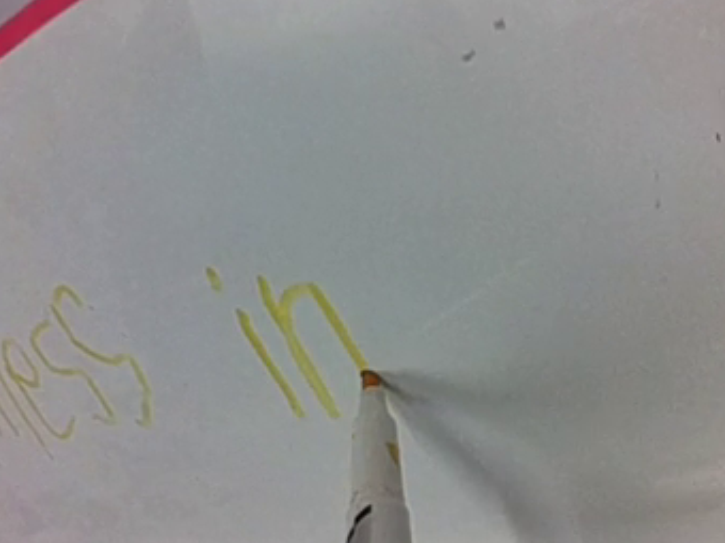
How far does the spot at pixel 706,497 lie from the point of view of this shot? In cm, please. Reply in plain English.
Answer:
12.4 centimetres from the camera.
How far into the scene is the spot at pixel 269,256, counting from the camera? In cm, please. Reply in plain English.
Answer:
It's 13.9 centimetres away.
Find which of the spot at pixel 146,122 and the white marker at 378,503 lies farther from the camera. Reply in plain English.
Answer:
The spot at pixel 146,122.
distance from camera to the spot at pixel 158,177? In cm, please. Reply in plain English.
Answer:
14.1 centimetres or so.
What's the straight distance from the white marker at 378,503 over to the spot at pixel 231,43? In cm, please. Reply in plain English.
Answer:
7.9 centimetres or so.
depth of the spot at pixel 685,190
In cm, please. Reply in plain English.
Answer:
It's about 9.9 centimetres away.
